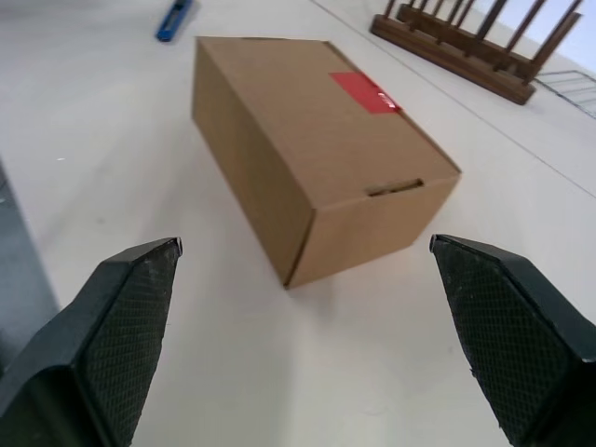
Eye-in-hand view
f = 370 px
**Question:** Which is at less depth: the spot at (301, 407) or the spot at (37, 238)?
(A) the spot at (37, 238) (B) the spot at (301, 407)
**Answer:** B

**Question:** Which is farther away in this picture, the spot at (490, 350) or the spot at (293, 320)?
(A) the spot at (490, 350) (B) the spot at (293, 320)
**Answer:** B

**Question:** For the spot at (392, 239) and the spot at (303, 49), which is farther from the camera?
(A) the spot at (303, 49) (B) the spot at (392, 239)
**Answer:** A

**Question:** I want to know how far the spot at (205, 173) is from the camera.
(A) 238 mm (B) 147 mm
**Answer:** A

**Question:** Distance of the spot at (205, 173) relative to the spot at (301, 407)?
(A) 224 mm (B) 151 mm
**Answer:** B

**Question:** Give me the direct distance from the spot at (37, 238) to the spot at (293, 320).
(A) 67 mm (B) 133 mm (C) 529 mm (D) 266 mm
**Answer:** B

